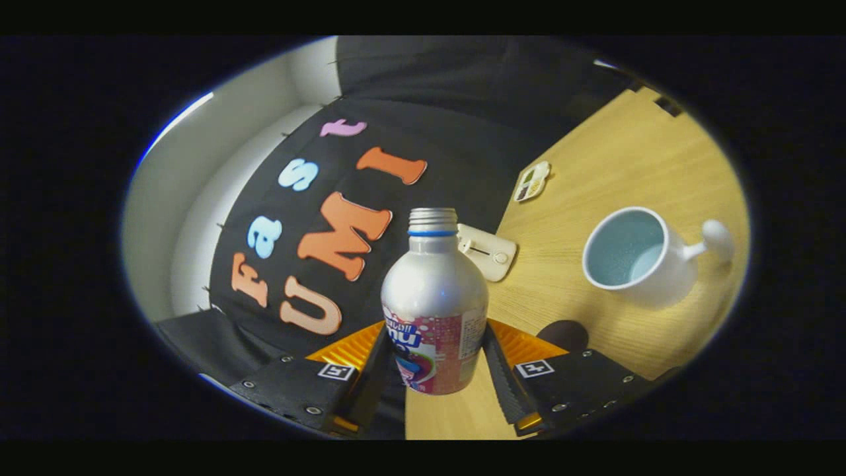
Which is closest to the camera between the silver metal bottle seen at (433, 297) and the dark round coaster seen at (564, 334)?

I'd say the silver metal bottle.

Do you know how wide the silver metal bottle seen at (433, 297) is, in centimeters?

5.7 centimeters or so.

